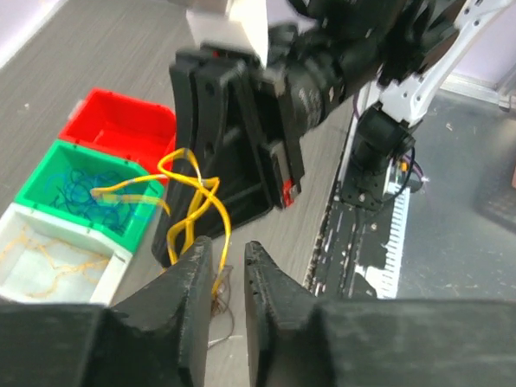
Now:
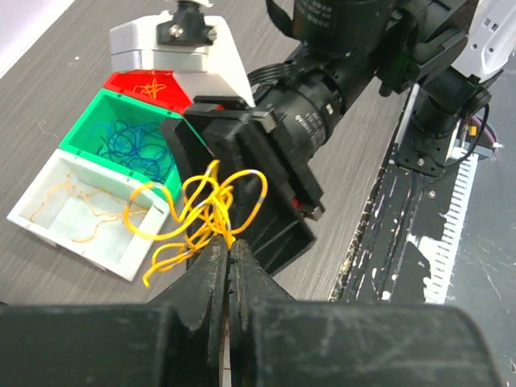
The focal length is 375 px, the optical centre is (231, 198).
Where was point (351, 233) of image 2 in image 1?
[304, 268]
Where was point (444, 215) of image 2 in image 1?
[385, 245]
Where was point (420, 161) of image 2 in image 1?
[361, 197]
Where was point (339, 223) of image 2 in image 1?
[294, 259]
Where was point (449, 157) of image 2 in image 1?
[386, 192]
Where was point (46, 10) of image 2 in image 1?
out of view
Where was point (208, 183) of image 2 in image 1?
moved
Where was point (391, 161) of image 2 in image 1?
[336, 198]
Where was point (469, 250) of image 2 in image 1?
[409, 276]
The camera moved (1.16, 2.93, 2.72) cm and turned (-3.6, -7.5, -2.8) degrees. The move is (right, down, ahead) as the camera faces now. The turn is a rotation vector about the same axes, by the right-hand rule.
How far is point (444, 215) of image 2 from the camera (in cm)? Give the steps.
In image 1: (385, 245)
Lens distortion: small
With the camera's turn undone = (385, 245) rotated by (3.6, 7.5, 2.8) degrees = (443, 233)
Parallax in y = 233 - 215 = 18 px
Pixels from centre = 233 - 198 = 35 px
Depth = (focal length · move down - pixels from centre · move ahead) / parallax = (375 · 2.93 - 35 · 2.72) / 18 = (1098.75 - 95.2) / 18 = 1003.55 / 18 = 55.8 cm
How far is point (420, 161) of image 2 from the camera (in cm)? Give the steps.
In image 1: (361, 197)
Lens distortion: small
With the camera's turn undone = (361, 197) rotated by (3.6, 7.5, 2.8) degrees = (420, 181)
Parallax in y = 181 - 161 = 20 px
Pixels from centre = 181 - 198 = -17 px
Depth = (focal length · move down - pixels from centre · move ahead) / parallax = (375 · 2.93 - (-17) · 2.72) / 20 = (1098.75 - (-46.24)) / 20 = 1144.99 / 20 = 57.2 cm
